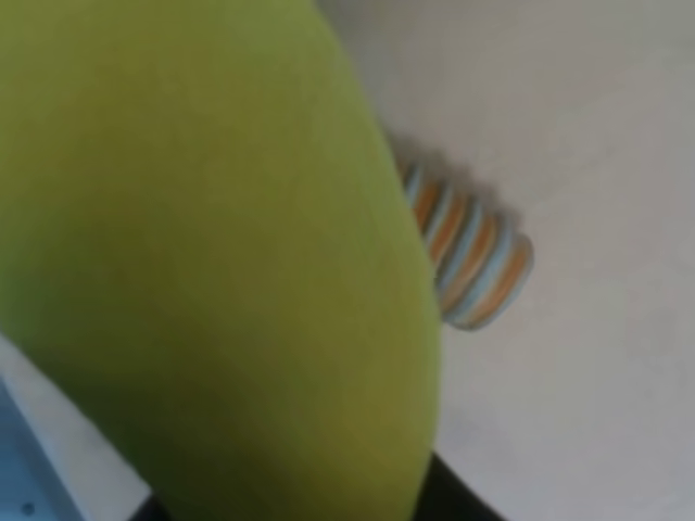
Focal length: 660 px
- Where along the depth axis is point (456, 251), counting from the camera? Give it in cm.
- Around 29.9 cm.
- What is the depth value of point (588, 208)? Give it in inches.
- Around 13.2 in.
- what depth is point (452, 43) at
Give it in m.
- Around 0.320 m.
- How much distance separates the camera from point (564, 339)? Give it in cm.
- Around 34.6 cm.
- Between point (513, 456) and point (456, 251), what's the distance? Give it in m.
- Around 0.126 m.
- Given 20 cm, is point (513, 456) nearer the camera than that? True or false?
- False.
